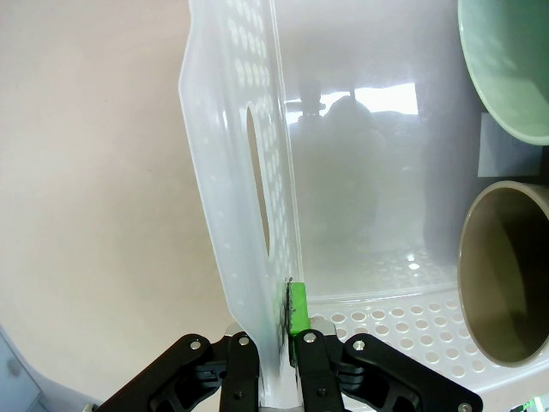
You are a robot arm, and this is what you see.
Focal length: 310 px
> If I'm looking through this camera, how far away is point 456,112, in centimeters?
14.0 cm
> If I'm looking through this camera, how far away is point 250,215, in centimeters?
8.6 cm
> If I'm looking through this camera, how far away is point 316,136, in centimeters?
15.7 cm
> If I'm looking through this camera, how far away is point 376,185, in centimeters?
16.5 cm
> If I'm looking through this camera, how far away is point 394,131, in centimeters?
14.9 cm
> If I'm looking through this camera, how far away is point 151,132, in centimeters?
16.8 cm
